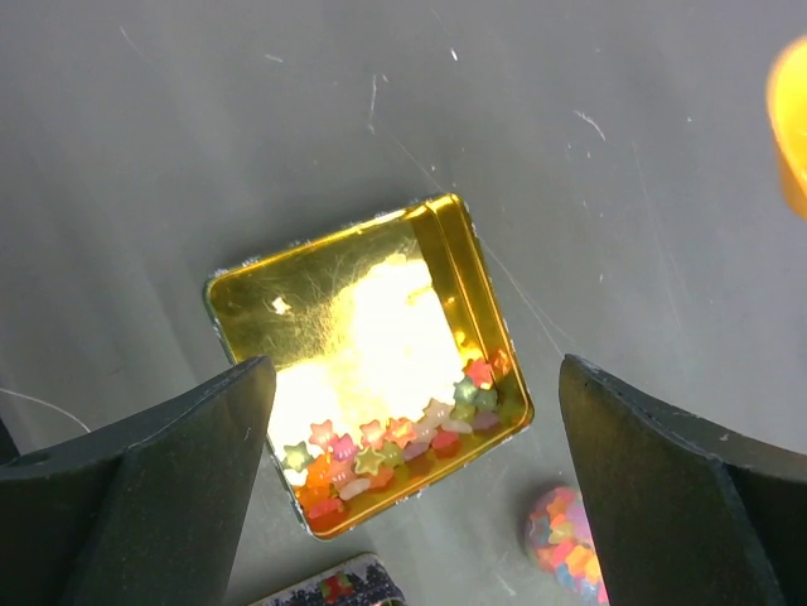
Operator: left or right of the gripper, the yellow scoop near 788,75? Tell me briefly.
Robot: The yellow scoop near 788,75 lies to the gripper's right.
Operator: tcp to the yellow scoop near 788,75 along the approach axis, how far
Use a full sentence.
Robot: The yellow scoop near 788,75 lies ahead of the gripper tips, along the gripper axis, by 144 millimeters.
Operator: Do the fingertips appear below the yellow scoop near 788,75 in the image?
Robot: Yes.
